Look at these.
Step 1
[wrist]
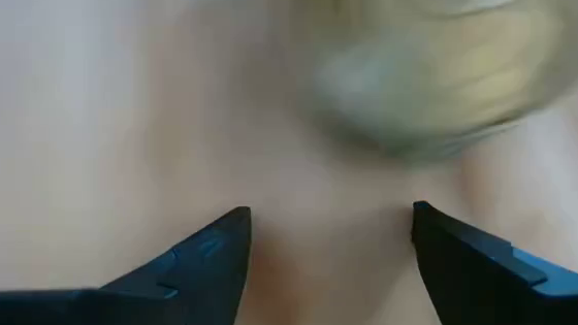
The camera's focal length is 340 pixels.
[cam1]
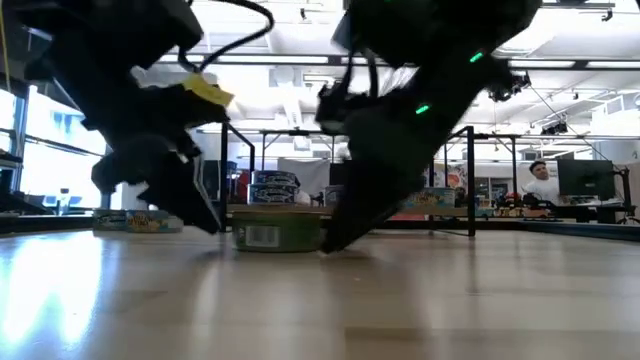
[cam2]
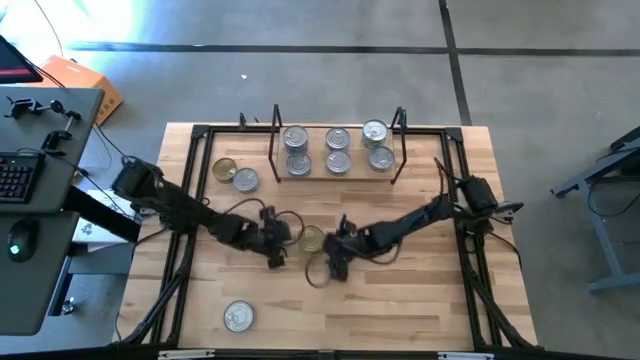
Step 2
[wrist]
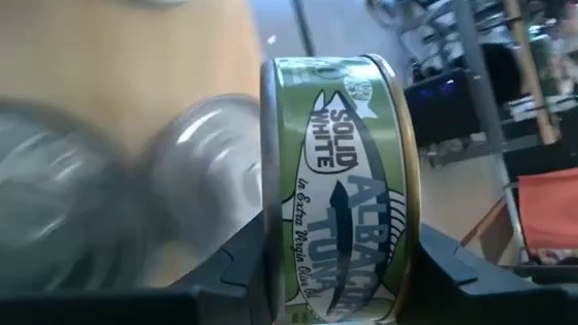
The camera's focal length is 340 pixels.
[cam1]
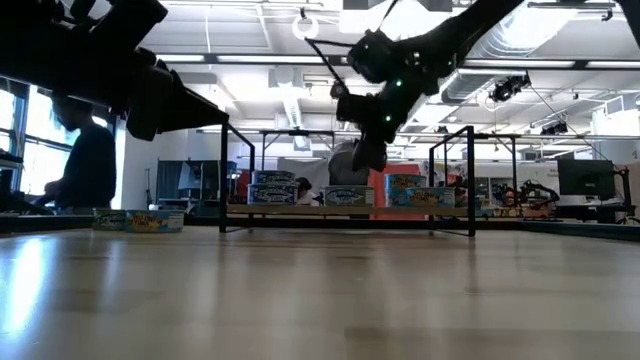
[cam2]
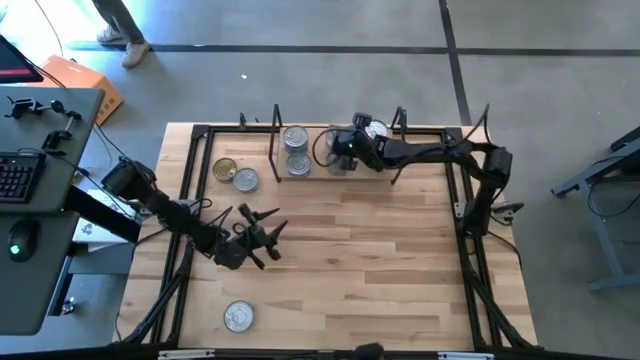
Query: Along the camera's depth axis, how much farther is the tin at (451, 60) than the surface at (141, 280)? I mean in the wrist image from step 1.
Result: By about 5.1 cm.
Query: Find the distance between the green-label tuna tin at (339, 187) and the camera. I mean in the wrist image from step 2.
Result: It's 7.3 cm away.
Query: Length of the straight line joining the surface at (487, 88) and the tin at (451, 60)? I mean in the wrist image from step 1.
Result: I get 1.5 cm.
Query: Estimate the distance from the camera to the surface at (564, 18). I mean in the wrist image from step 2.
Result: Approximately 265.3 cm.
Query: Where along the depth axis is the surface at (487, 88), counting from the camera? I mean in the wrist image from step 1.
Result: Depth: 11.0 cm.
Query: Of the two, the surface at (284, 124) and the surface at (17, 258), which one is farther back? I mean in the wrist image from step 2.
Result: The more distant is the surface at (17, 258).
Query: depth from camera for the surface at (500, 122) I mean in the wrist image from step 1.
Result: Close to 10.7 cm.
